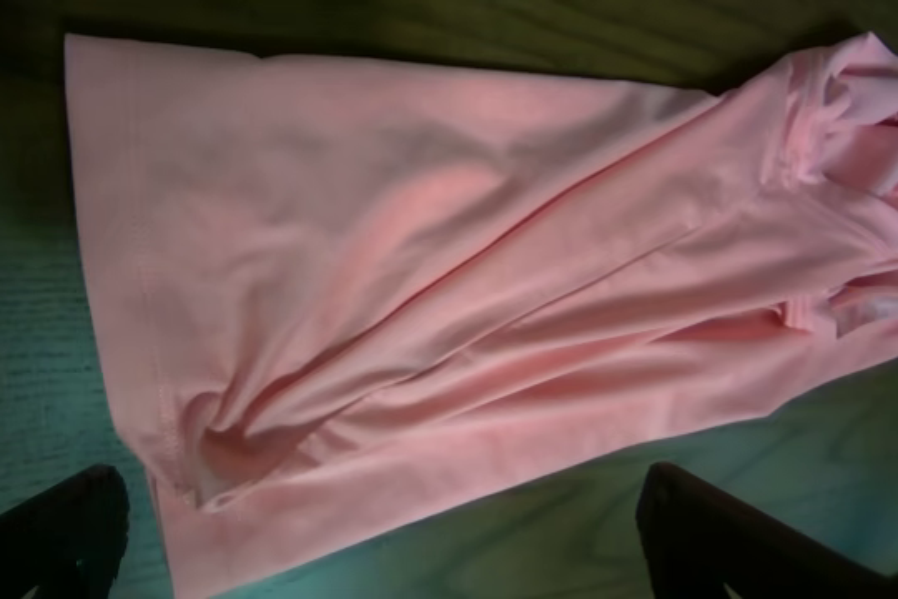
1. How far away along the pointing direction is the pink fabric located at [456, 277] from the gripper fingertips in centimeters? Format: JSON
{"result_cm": 13.4}
2. Need the left-right offset of the pink fabric wrt the fingertips. [centimeters] Format: JSON Count left as positive.
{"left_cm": -3.4}
